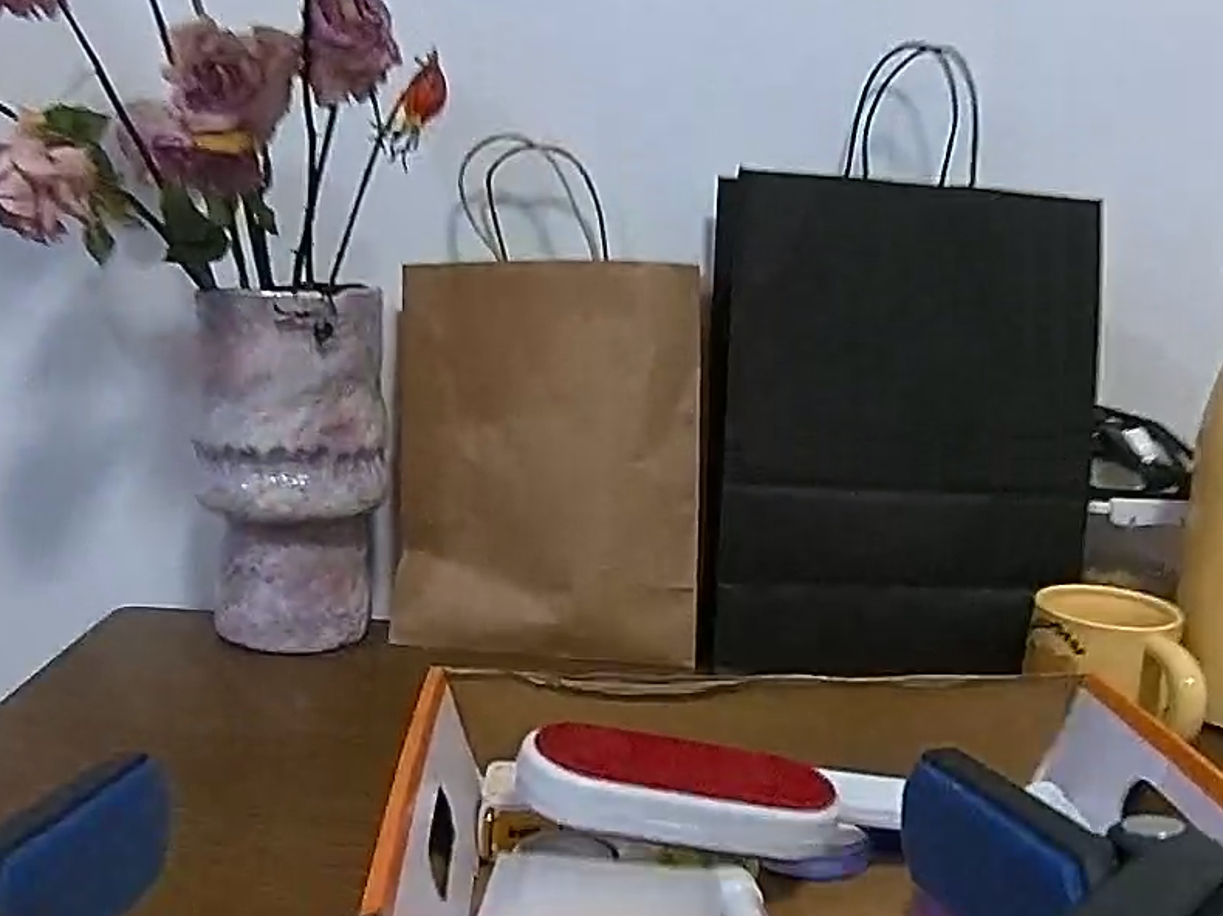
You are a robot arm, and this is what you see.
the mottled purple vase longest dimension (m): 0.238
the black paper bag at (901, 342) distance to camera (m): 0.708
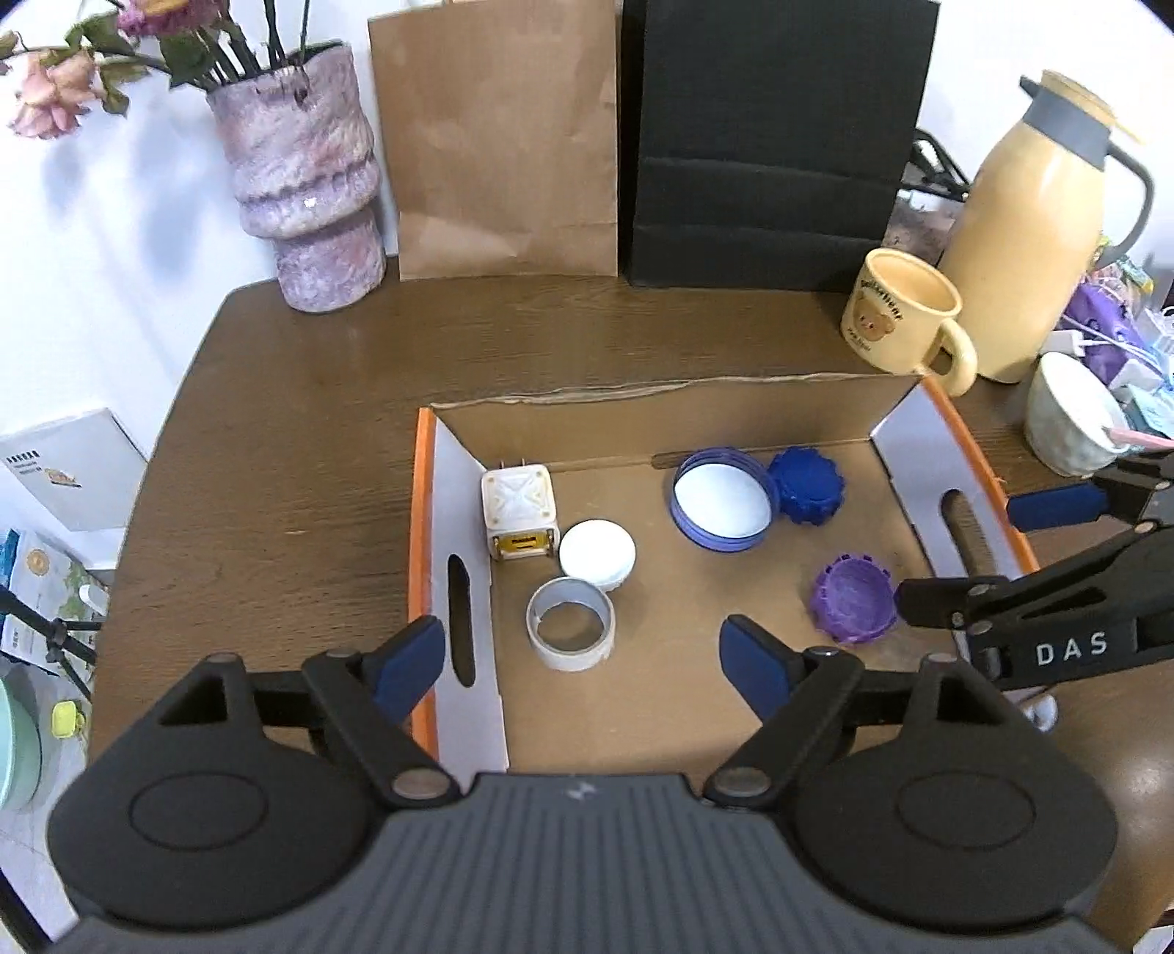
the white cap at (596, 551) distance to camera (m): 0.302
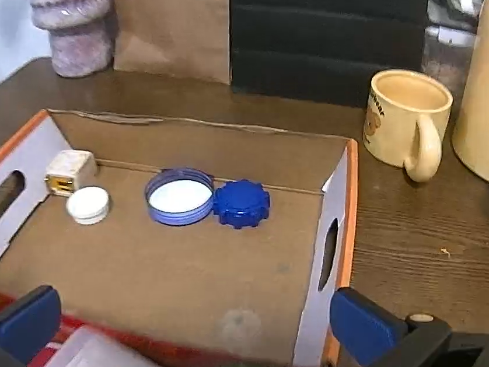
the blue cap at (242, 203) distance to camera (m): 0.395
